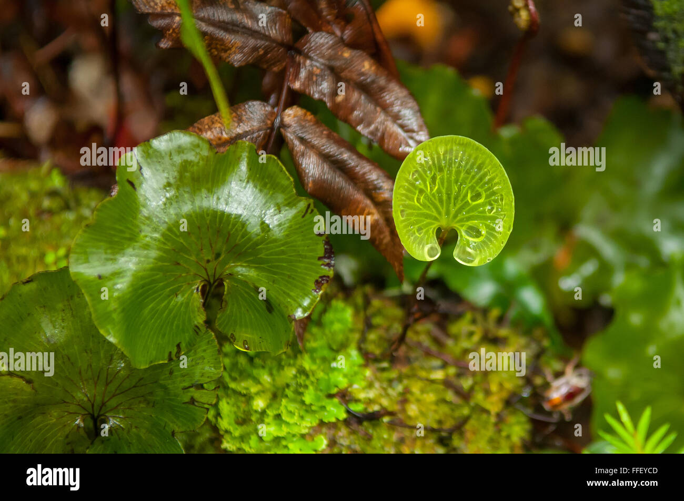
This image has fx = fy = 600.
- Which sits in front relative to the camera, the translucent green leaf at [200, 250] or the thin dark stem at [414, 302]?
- Pretty sure it's the translucent green leaf.
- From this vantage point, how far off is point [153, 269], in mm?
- Close to 129 millimeters.
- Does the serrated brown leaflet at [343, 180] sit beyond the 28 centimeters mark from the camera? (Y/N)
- N
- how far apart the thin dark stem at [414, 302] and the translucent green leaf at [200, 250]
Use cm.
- Best guess: 6.0 centimeters.
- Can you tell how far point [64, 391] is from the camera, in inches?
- Roughly 5.2 inches.
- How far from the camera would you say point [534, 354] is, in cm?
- Somewhere near 18.1 centimeters.
